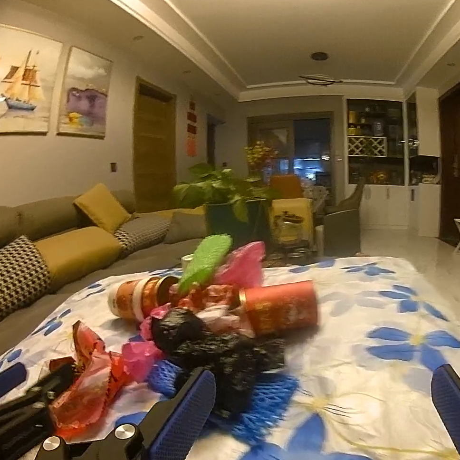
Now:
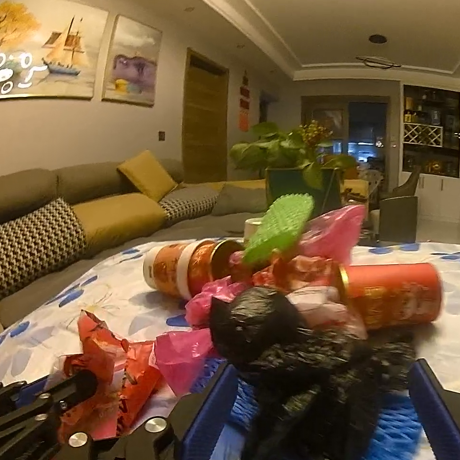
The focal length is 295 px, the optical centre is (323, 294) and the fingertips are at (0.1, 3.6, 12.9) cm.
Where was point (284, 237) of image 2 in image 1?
[201, 273]
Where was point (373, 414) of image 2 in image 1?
[249, 381]
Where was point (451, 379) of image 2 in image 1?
[319, 362]
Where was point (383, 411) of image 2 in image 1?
[265, 383]
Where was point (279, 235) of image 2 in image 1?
[198, 272]
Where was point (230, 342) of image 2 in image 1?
[161, 340]
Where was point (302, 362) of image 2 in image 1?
[202, 350]
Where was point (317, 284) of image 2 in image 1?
[220, 304]
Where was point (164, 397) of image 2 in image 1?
[130, 387]
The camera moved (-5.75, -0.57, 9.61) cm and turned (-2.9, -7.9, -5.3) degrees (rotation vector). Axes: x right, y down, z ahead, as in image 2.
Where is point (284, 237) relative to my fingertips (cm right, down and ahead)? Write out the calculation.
Same point in image 1: (201, 273)
Lens distortion: too large to triangulate
Estimated depth ≈ 22.9 cm
Right of the camera = (x − centre x) × depth / focal length = (284 − 323) × 22.9 / 295 = -3.0 cm
Down from the camera = (y − centre y) × depth / focal length = (237 − 294) × 22.9 / 295 = -4.4 cm
From the fingertips = (right, down, depth) − fingertips = (-3.0, -4.4, 22.9) − (0.1, 3.6, 12.9) = (-3.1, -8.0, 10.0) cm
Between the fingers? no
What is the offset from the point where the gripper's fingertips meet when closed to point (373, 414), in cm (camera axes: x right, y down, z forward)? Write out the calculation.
Same point in image 1: (249, 381)
Lens distortion: too large to triangulate
Estimated depth ≈ 13.4 cm
Right of the camera ≈ 2.4 cm
Down from the camera ≈ 5.9 cm
From the fingertips = (right, down, depth) − fingertips = (2.4, 5.9, 13.4) − (0.1, 3.6, 12.9) = (2.3, 2.3, 0.5) cm
Between the fingers? no
